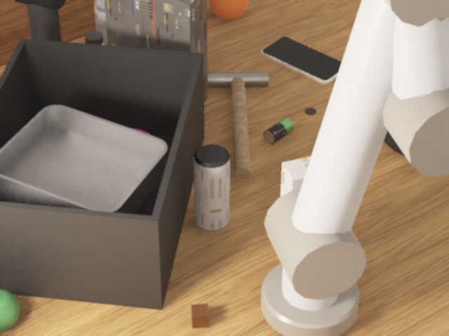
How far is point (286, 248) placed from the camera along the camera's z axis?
4.542 ft

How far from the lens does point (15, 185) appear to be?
58.37 inches

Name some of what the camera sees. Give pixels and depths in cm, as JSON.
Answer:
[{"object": "tray", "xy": [80, 163], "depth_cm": 158.9}, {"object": "battery", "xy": [278, 131], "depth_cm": 177.8}]

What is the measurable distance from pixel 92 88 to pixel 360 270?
597mm

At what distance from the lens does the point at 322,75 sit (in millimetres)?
1928

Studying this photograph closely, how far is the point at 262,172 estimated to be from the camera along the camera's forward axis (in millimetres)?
1731

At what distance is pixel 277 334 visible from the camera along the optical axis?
4.807ft

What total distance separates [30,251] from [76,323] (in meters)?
0.120

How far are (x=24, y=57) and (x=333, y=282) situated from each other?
0.657 metres

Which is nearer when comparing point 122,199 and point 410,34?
point 410,34

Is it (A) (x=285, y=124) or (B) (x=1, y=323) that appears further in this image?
(A) (x=285, y=124)

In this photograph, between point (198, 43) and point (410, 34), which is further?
point (198, 43)

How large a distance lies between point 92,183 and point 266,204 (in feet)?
0.937

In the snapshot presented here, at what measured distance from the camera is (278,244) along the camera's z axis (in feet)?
4.625

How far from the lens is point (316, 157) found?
4.341ft

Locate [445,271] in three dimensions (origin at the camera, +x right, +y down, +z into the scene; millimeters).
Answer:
(324, 152, 1560)

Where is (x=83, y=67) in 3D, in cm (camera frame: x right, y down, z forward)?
(-23.0, -16.4, 173.2)

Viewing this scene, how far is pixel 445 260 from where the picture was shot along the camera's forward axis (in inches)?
62.08
